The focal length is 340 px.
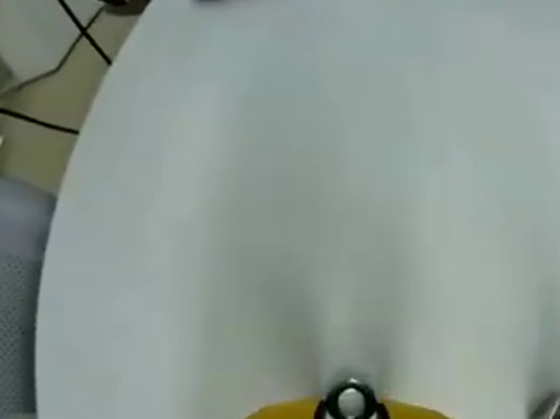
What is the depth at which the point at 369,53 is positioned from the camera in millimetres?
179

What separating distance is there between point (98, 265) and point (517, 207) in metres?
0.205

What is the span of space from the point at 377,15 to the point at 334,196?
0.464 ft

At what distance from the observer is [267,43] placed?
0.639ft

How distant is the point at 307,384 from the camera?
0.116 metres

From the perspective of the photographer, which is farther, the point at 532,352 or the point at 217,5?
the point at 217,5

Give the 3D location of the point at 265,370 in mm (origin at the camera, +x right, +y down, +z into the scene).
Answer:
(-7, 62, 121)

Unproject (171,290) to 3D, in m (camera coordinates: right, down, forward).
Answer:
(-0.048, 0.034, 0.141)

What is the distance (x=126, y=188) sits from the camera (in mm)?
168

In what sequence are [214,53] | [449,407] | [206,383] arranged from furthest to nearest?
[214,53] > [206,383] > [449,407]

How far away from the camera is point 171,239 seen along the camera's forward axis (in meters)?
0.151

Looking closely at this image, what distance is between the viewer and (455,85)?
0.162 meters

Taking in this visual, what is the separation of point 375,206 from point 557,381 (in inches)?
4.52

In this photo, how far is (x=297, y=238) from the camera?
14.0 centimetres

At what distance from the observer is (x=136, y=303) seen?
0.142m

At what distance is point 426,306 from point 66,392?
179 mm

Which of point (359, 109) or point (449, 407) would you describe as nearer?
point (449, 407)

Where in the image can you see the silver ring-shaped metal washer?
(351, 405)
